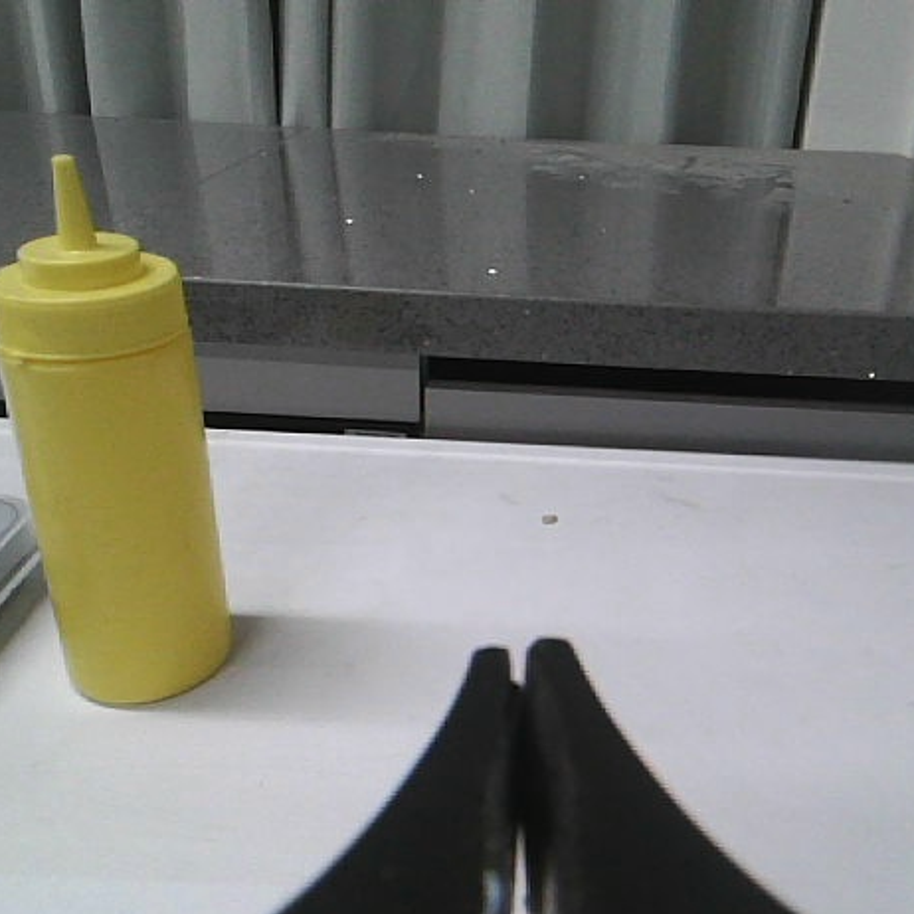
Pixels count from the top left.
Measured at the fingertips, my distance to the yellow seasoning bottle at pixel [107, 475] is 25 cm.
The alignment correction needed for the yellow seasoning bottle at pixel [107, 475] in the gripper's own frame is 14 cm to the left and 5 cm down.
